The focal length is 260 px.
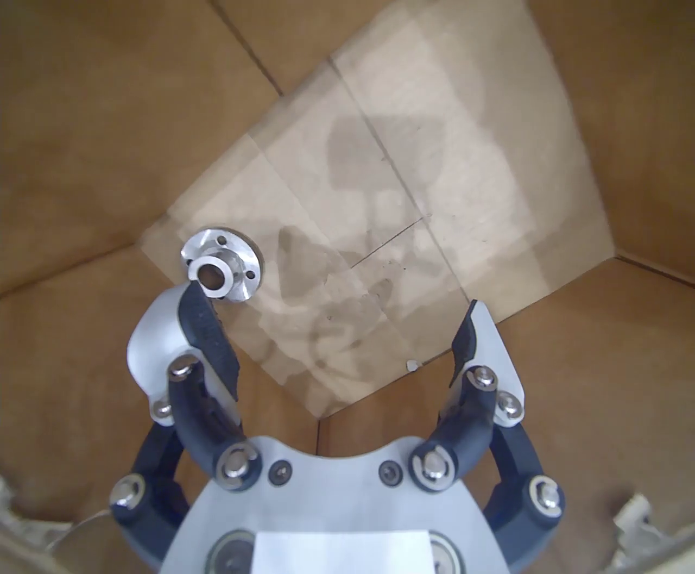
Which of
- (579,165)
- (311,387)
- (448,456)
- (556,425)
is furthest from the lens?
(311,387)

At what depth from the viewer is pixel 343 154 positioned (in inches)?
6.50

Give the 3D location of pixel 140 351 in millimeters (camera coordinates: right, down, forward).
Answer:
(-68, 21, 87)

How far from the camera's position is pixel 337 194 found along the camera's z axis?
0.175 m

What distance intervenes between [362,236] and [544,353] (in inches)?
5.96

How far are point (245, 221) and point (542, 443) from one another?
0.232 metres

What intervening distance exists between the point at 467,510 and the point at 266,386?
196mm

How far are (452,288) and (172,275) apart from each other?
0.218 m

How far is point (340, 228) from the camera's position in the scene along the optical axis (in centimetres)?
18.5

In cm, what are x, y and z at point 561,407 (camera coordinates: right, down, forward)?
(13.3, 7.0, 14.7)

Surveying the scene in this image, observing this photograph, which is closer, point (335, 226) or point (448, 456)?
point (448, 456)

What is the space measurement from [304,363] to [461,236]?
16.4 cm

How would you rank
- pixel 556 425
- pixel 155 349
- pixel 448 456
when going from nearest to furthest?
pixel 448 456 < pixel 155 349 < pixel 556 425

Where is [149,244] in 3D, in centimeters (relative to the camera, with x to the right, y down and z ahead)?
(-14.0, -3.4, 18.8)

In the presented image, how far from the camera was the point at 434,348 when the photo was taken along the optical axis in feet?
0.735

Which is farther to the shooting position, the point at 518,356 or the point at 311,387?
the point at 311,387

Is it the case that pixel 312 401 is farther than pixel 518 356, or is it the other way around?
pixel 312 401

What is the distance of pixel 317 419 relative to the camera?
0.257 metres

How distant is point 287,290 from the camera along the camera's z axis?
7.99 inches

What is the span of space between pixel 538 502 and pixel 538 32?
23.2 cm

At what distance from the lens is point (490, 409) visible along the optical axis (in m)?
0.073

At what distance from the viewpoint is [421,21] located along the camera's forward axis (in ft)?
0.450

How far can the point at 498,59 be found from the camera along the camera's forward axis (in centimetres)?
14.4
